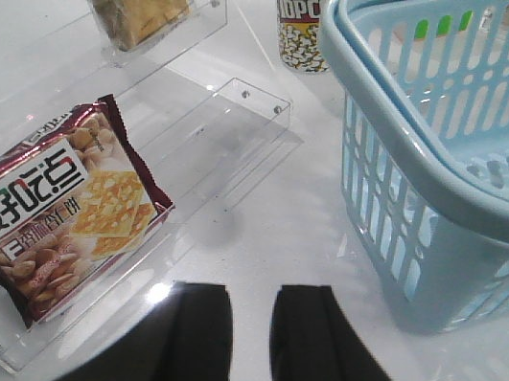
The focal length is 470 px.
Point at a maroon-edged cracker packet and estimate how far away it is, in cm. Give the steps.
Pixel: (72, 200)
Opposite edges: (17, 145), (100, 269)
Size in pixels = √((100 − 17)² + (269 − 145)²) = 149 px
Physical size ≈ 11.2 cm
Distance from the camera = focal length × physical size ÷ size in pixels = 470 × 11.2 ÷ 149 = 35.3 cm
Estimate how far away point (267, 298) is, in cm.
38.2
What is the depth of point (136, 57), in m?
0.410
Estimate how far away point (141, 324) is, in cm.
9.4
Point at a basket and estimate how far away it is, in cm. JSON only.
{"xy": [451, 176], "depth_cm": 21.2}
